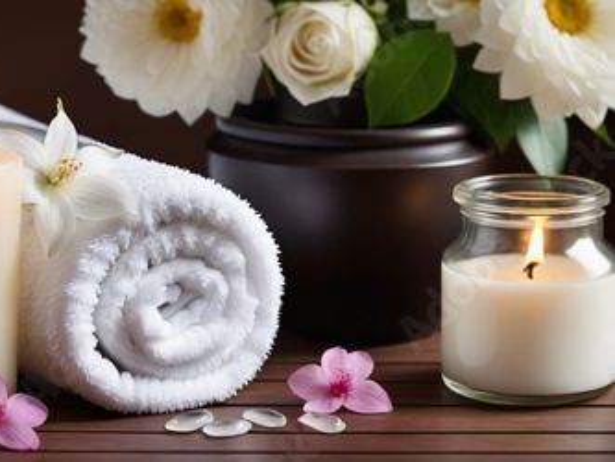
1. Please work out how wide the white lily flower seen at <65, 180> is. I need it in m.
My estimate is 0.060 meters.
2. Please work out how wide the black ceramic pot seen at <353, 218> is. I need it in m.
My estimate is 0.151 meters.
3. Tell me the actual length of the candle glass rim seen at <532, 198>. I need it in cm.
Looks like 8.2 centimeters.
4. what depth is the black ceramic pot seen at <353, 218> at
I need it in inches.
Close to 51.6 inches.
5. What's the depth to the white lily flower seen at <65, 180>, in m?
About 1.222 meters from the camera.
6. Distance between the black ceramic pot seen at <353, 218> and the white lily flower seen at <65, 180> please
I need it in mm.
About 180 millimeters apart.
